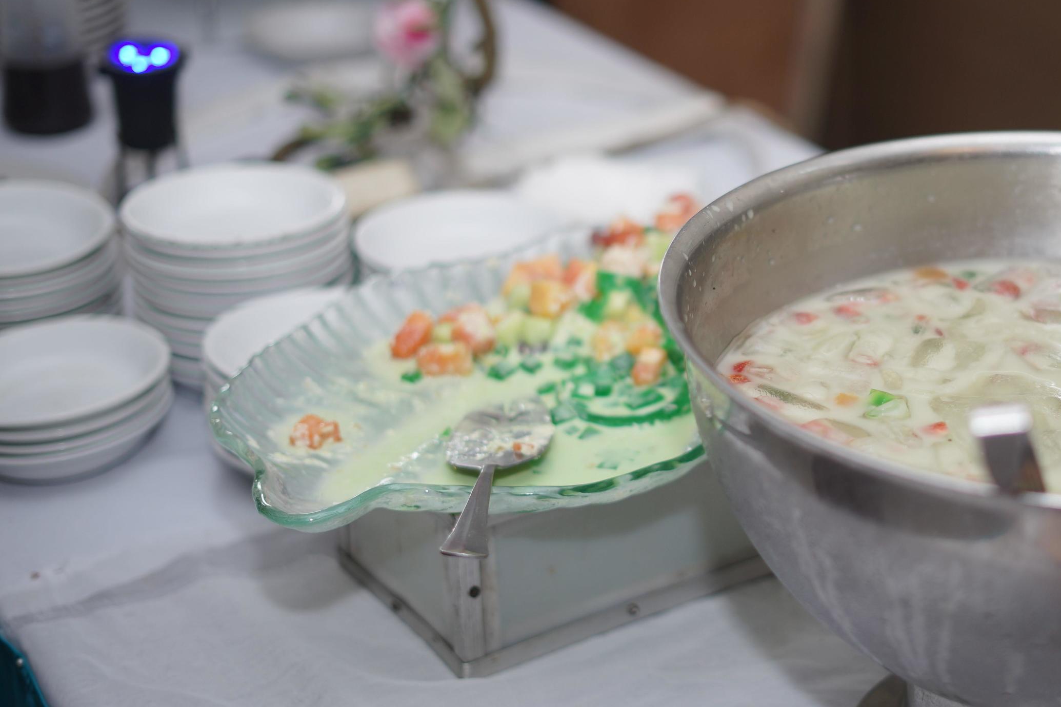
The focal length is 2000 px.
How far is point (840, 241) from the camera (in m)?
1.141
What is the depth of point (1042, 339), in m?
1.128
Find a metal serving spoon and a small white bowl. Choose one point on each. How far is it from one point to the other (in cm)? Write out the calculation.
Metal serving spoon: pixel (490, 455), depth ~ 109.3 cm
Small white bowl: pixel (231, 207), depth ~ 143.9 cm
Offset in the image plane ~ 28.0 cm
Depth offset = 143.9 - 109.3 = 34.6 cm
Distance = sqrt(offset in the image plane**2 + depth offset**2) = sqrt(28.0**2 + 34.6**2) = 44.5 cm
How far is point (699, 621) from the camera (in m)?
1.151
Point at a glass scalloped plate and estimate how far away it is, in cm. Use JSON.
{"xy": [377, 405], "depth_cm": 116.1}
